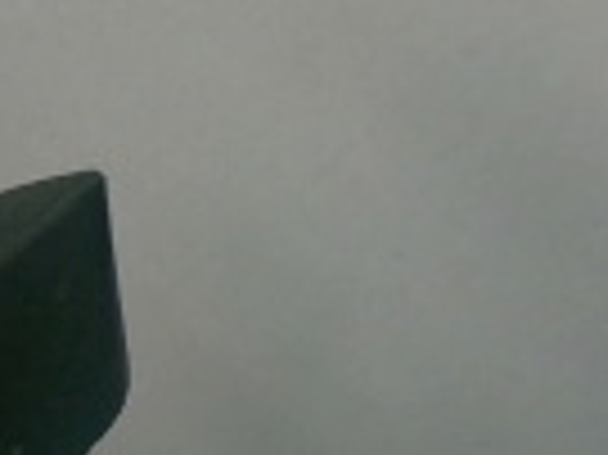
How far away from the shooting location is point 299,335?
0.465 feet

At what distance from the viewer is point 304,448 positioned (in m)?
0.135

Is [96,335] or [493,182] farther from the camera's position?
[493,182]

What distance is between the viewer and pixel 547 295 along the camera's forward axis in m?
0.136

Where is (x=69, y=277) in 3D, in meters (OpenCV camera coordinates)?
(-0.019, 0.004, 0.088)

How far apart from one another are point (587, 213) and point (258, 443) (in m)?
0.056

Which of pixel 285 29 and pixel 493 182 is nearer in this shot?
pixel 493 182

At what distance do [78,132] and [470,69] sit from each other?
0.207 ft

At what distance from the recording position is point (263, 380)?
0.140m

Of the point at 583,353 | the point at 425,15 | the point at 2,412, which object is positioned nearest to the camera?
the point at 2,412

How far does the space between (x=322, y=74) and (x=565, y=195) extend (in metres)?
0.045

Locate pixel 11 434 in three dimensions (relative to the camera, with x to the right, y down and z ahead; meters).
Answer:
(-0.021, 0.015, 0.081)

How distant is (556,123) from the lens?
14.8 centimetres

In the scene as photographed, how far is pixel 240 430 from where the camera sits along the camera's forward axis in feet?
0.452

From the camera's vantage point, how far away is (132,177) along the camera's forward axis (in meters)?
0.159

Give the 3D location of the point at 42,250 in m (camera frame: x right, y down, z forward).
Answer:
(-0.020, 0.002, 0.084)

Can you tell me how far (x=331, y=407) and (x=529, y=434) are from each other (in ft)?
0.088

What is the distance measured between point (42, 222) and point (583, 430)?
0.077 meters

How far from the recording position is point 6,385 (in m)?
0.080

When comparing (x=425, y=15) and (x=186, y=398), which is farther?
(x=425, y=15)

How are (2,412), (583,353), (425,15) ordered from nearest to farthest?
(2,412)
(583,353)
(425,15)

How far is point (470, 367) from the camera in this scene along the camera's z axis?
5.29 inches
